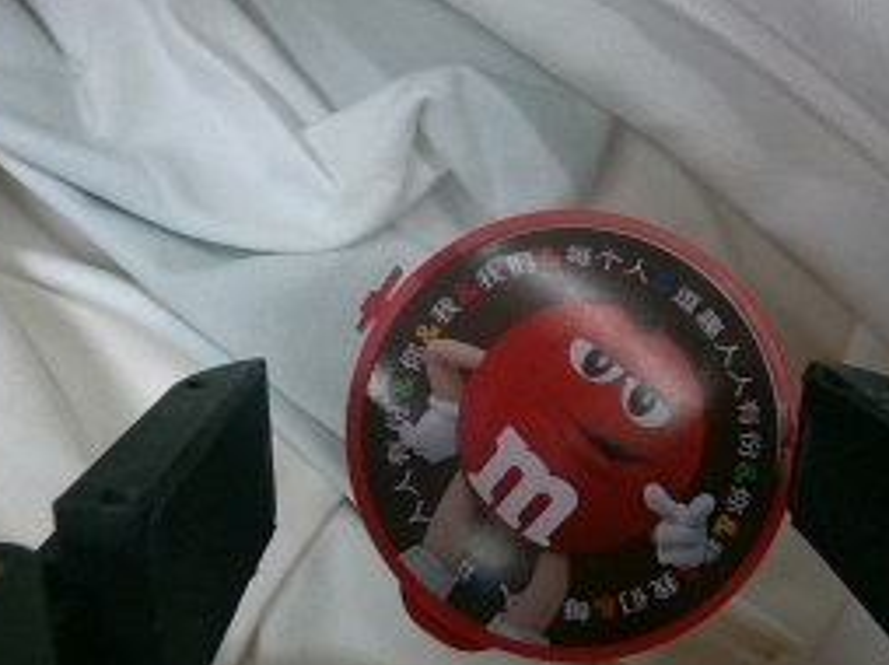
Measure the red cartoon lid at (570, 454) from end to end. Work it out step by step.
True size: about 6.3 cm
Opposite edges: (570, 211), (570, 659)
Size in the image = 659 - 211 = 448 px
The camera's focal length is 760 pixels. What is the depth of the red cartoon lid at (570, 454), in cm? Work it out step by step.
Depth = focal length * true size / size in the image = 760 * 6.3 / 448 = 10.7 cm
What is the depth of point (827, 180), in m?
0.127
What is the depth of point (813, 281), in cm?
16.9
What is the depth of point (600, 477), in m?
0.104
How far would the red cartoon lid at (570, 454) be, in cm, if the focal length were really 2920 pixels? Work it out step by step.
Depth = focal length * true size / size in the image = 2920 * 6.3 / 448 = 41.1 cm
